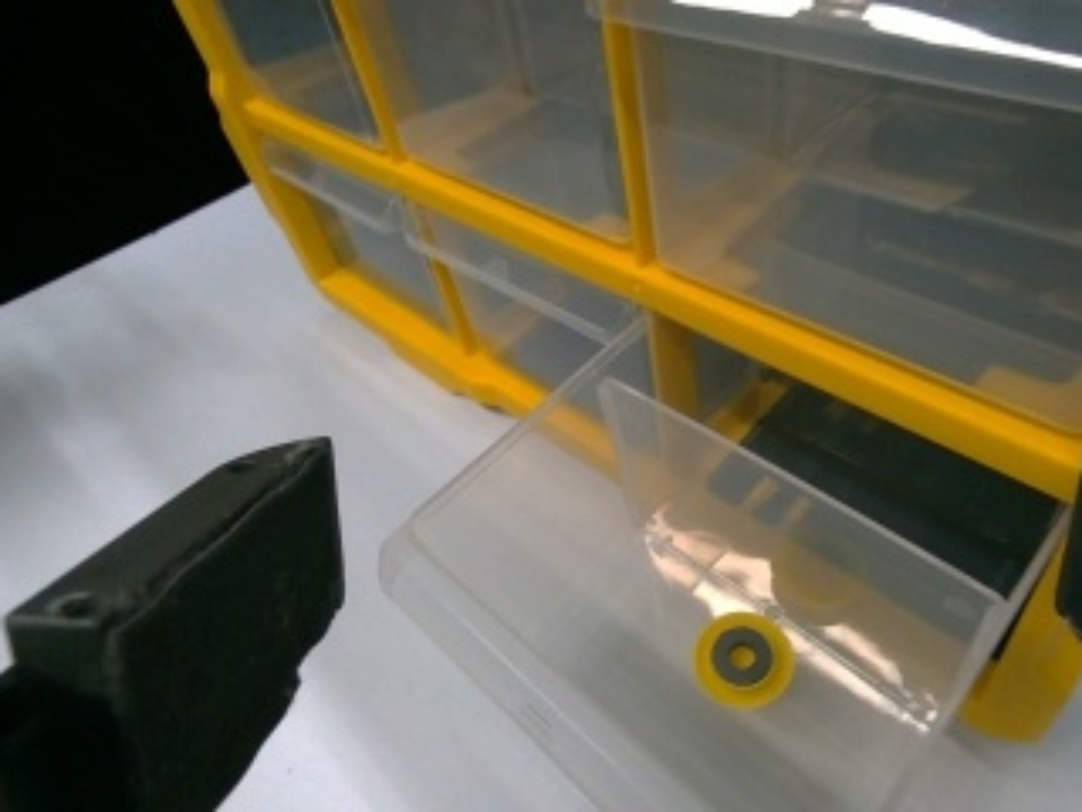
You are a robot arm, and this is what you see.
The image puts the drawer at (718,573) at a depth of 10 inches.
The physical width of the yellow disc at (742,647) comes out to 1 inch.
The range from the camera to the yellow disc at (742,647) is 9 inches.
